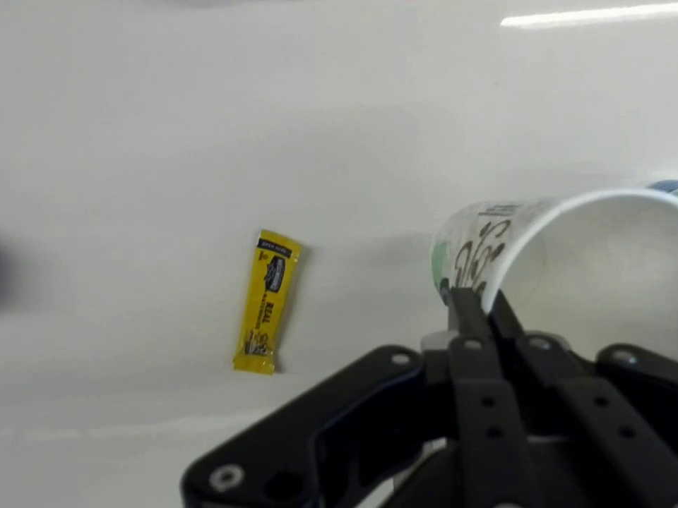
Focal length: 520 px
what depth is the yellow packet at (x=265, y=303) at 34.2 centimetres
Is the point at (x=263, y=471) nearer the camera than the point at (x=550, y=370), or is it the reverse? The point at (x=263, y=471)
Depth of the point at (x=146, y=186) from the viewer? 31.9 centimetres
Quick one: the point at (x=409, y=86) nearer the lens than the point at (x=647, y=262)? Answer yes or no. No
